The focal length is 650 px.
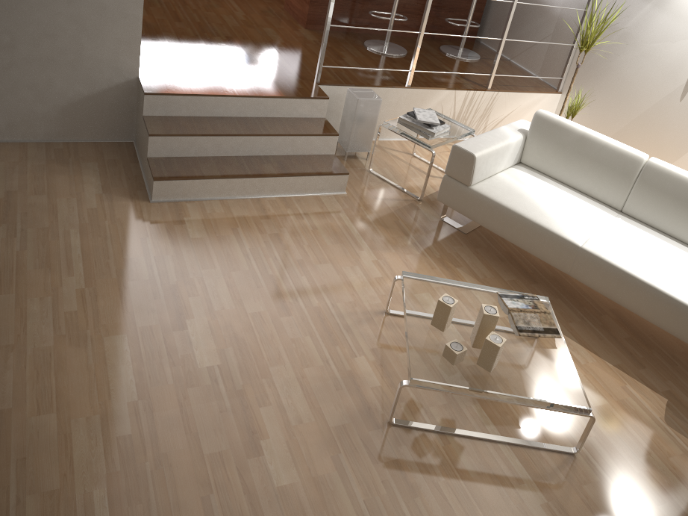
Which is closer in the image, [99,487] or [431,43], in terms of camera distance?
[99,487]

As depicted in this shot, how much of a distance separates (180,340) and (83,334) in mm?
392

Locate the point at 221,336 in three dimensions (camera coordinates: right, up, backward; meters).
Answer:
(-0.53, -0.33, -2.96)

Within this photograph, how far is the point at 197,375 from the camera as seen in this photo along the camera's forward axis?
2763 mm

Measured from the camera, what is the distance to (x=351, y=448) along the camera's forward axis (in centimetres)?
263

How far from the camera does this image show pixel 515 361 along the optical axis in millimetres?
2817

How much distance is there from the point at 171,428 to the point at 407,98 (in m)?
3.15

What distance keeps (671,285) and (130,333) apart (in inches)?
101

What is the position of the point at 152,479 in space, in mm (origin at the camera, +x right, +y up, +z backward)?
(-642, -729, -2367)

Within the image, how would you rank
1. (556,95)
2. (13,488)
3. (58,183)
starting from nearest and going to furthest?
(13,488), (58,183), (556,95)

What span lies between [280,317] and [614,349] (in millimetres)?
1712

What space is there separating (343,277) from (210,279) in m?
0.68

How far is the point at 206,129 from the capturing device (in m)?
3.90

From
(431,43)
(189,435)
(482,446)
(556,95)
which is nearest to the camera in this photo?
(189,435)

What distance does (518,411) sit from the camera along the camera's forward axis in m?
2.95

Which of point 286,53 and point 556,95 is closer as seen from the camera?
point 286,53

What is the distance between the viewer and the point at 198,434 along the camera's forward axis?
254 centimetres

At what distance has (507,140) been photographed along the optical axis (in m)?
3.96

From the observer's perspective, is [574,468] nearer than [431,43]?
Yes

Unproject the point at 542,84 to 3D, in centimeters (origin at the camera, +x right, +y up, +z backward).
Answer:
(174, 150, -552)

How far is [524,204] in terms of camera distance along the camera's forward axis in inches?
145

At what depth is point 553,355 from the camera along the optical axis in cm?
290

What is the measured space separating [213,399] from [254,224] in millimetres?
1268
